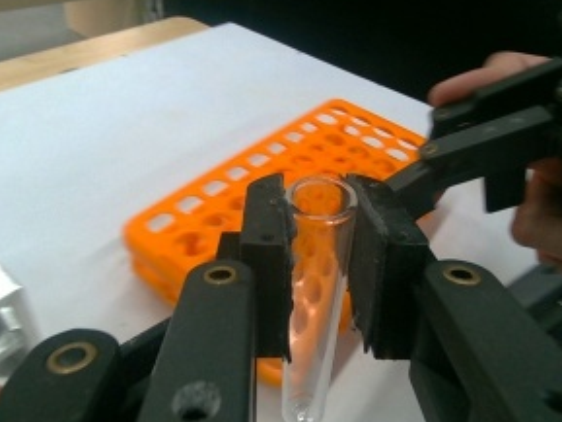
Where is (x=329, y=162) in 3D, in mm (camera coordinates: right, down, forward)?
(35, -36, 309)

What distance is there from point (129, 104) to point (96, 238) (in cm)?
18.4

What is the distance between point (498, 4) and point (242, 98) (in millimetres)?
746

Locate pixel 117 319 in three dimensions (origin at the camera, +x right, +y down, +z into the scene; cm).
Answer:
(-9.5, 6.3, 24.5)

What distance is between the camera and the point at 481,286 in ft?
0.23

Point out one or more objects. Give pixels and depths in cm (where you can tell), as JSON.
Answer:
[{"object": "glass test tube", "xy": [314, 296]}, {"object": "orange rack", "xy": [224, 212], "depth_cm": 25.3}]

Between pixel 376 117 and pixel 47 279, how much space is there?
0.28 meters

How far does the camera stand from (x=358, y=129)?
35.2 cm

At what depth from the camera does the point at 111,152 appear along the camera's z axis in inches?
14.07

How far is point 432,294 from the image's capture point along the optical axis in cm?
7.1

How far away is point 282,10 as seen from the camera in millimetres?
1264

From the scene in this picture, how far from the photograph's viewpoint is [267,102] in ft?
1.51

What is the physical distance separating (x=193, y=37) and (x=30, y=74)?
0.674ft

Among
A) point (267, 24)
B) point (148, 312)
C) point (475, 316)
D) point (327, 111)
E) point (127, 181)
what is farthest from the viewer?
point (267, 24)

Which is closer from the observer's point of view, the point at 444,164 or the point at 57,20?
the point at 444,164

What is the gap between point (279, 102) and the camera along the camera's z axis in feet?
1.52

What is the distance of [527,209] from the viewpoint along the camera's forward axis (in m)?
0.20

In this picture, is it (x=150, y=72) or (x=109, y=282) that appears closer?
(x=109, y=282)
